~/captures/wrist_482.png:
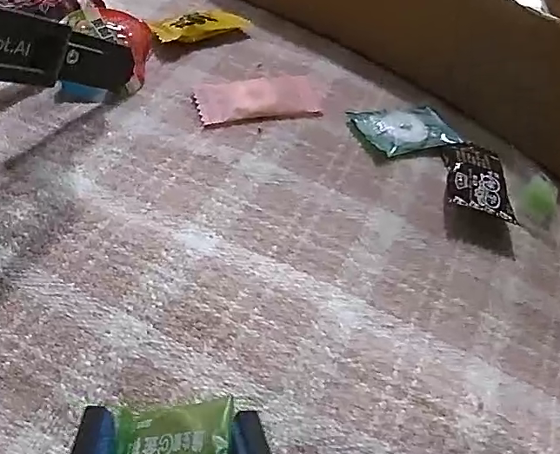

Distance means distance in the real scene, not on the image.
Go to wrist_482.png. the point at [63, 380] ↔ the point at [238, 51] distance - 169 mm
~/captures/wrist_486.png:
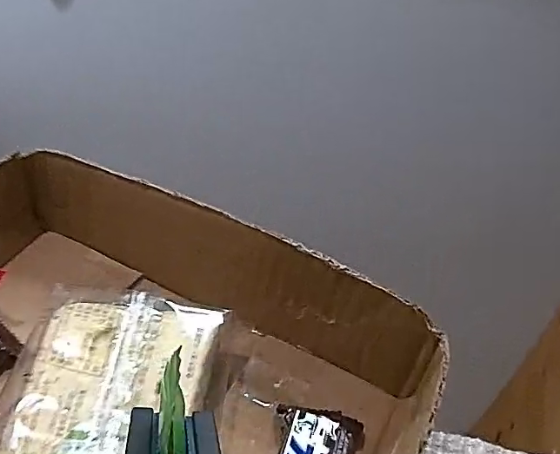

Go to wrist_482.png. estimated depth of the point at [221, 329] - 142 mm
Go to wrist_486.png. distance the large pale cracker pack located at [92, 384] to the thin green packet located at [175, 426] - 109 mm
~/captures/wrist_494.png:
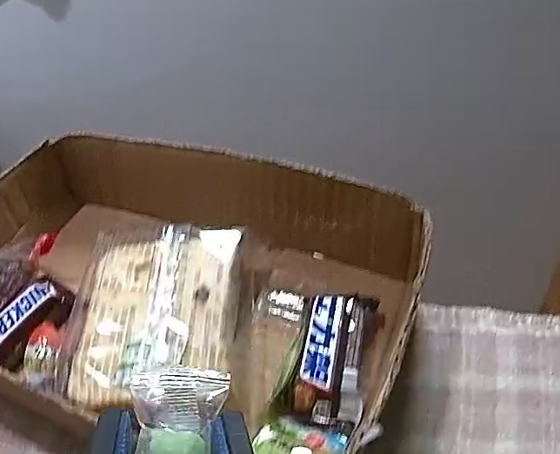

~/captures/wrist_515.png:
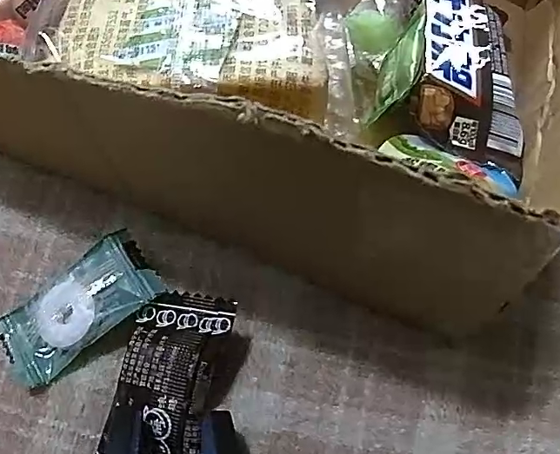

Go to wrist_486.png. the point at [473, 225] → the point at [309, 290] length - 473 mm
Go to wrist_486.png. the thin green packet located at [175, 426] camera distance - 113 mm
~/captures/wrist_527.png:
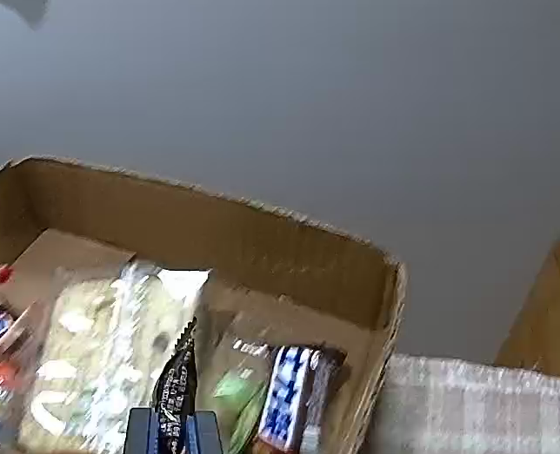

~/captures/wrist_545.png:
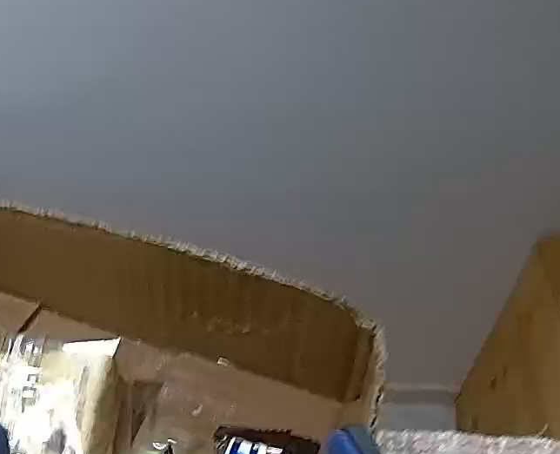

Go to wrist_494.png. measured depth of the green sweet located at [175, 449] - 113 mm
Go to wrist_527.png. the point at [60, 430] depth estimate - 211 mm
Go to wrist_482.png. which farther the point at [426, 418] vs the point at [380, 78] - the point at [380, 78]
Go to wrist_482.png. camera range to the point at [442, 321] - 158 mm
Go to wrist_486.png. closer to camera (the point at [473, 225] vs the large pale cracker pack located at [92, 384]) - the large pale cracker pack located at [92, 384]
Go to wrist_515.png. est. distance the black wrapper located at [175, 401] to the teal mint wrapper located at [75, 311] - 39 mm
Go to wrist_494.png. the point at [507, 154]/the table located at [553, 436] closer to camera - the table located at [553, 436]
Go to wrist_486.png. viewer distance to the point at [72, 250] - 311 mm
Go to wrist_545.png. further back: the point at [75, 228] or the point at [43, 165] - the point at [43, 165]
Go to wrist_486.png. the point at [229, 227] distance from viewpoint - 263 mm
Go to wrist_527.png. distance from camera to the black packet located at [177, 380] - 145 mm
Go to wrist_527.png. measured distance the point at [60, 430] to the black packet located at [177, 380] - 106 mm
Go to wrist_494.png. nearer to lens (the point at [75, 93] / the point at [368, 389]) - the point at [368, 389]
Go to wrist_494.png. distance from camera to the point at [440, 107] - 664 mm
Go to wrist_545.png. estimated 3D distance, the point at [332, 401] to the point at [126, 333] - 101 mm
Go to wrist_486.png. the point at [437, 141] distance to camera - 608 mm
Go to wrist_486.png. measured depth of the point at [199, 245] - 276 mm
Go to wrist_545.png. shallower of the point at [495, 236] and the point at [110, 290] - the point at [110, 290]
